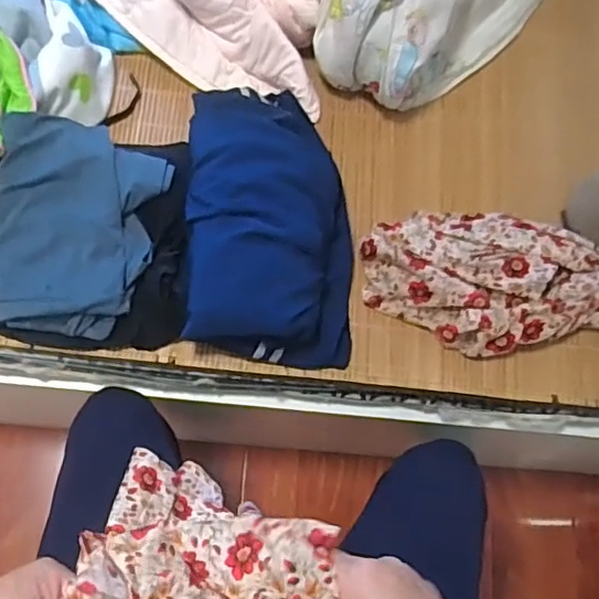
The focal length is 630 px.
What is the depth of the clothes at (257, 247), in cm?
74.0
